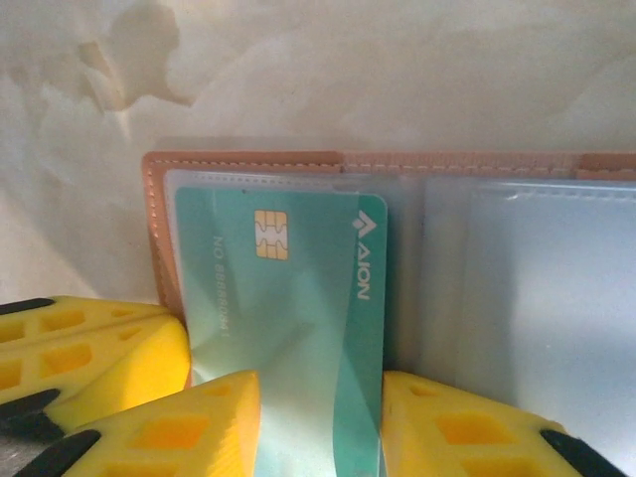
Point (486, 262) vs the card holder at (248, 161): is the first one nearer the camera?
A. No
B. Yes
B
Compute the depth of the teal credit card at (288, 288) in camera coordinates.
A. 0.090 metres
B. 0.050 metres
A
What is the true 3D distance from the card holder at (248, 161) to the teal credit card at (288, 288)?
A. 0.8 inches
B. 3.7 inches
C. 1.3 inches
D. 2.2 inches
C
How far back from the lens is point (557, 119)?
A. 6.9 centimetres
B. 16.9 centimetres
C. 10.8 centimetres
A
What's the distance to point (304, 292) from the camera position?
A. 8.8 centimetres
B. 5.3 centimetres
A
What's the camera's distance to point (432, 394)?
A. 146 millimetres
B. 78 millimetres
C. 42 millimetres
B
